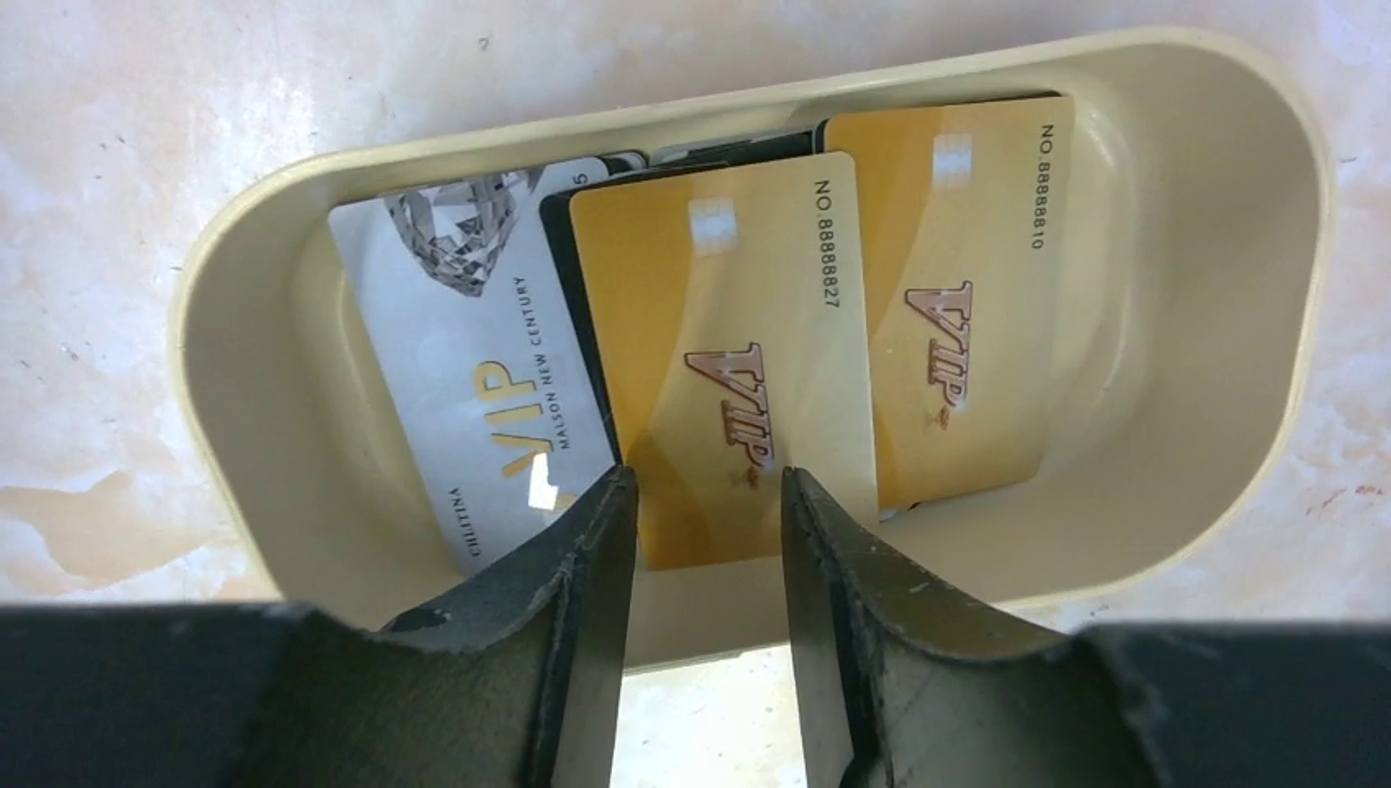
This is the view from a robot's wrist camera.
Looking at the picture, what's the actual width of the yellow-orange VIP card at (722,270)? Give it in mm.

53 mm

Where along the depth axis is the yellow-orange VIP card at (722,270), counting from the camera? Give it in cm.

13.4 cm

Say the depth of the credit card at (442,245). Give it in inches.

5.3 in

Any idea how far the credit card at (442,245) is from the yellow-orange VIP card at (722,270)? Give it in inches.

2.1 in

